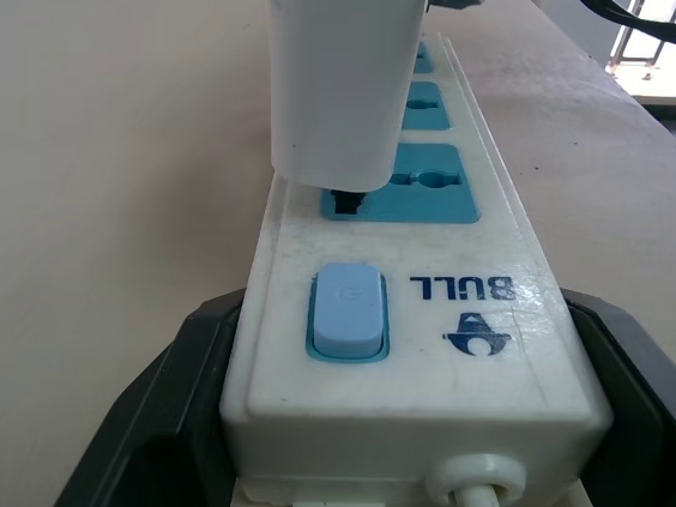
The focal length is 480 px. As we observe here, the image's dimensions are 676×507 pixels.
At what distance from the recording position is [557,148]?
0.18 m

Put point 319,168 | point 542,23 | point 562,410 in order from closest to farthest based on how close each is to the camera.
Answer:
point 562,410
point 319,168
point 542,23

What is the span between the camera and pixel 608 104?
0.21 metres

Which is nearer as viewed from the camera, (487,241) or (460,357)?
(460,357)

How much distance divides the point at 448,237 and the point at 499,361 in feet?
0.10

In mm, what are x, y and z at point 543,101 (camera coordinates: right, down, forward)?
(92, -68, 210)

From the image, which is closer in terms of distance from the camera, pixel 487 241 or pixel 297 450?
pixel 297 450

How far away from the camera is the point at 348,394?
0.07 m

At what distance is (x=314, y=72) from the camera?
0.242 feet

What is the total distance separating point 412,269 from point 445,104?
0.252ft

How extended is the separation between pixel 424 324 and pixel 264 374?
0.03 metres

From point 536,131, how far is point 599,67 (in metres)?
0.09

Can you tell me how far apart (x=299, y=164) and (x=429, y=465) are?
5.7 centimetres

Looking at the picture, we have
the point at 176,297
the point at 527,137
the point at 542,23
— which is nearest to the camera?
the point at 176,297

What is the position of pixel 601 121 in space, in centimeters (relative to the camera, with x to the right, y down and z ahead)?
(11.1, -5.6, 19.7)

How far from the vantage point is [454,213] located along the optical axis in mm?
99

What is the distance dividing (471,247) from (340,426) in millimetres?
44

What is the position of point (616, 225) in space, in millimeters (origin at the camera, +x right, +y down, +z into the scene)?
(86, -9, 143)

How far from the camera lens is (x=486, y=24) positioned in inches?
11.42

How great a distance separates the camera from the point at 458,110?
0.463 feet

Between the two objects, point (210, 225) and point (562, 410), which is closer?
point (562, 410)

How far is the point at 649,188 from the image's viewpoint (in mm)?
160

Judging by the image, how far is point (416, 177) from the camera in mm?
109
